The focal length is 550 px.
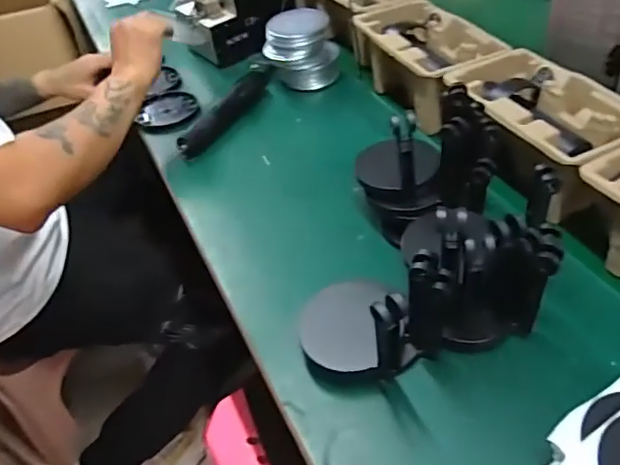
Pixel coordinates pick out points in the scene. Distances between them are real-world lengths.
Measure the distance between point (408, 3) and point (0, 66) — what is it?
755 mm

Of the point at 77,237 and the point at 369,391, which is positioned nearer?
the point at 369,391

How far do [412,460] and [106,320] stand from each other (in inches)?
23.90

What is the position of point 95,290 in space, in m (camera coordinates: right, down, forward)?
(-0.332, 0.088, 0.902)

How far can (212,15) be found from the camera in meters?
0.92

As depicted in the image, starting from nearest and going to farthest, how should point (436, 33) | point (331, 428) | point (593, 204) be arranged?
1. point (331, 428)
2. point (593, 204)
3. point (436, 33)

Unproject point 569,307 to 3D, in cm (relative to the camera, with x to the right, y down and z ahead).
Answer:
(26.2, 7.5, 53.1)

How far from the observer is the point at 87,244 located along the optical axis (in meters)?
0.89

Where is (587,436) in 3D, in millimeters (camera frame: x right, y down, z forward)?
(205, 149, 395)

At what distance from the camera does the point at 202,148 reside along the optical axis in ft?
2.59

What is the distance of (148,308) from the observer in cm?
93.5

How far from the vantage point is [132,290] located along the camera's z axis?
0.92 metres

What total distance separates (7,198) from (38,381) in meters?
0.51

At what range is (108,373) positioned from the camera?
59.92 inches

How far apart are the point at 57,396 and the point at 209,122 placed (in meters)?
0.58

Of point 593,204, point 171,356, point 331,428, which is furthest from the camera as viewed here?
point 171,356

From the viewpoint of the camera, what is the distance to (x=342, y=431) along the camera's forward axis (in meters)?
0.48

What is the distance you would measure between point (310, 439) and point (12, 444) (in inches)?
40.33

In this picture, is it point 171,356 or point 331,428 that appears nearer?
point 331,428

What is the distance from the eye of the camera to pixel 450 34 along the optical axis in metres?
0.78

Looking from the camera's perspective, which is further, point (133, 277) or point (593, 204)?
point (133, 277)

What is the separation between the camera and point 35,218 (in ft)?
2.06

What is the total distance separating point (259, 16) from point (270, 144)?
10.66 inches
